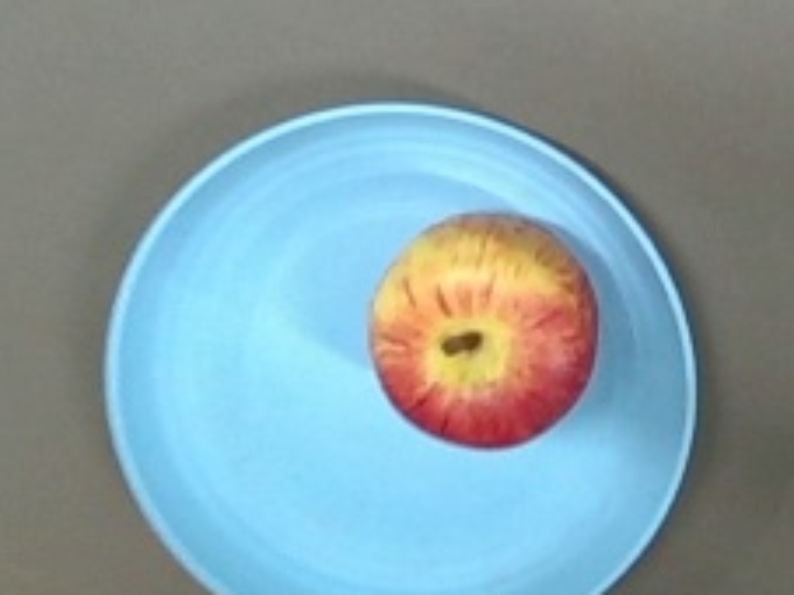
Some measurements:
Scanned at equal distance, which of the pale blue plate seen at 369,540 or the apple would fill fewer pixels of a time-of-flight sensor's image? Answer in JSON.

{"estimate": "the apple"}

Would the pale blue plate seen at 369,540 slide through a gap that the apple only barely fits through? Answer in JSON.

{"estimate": "no"}

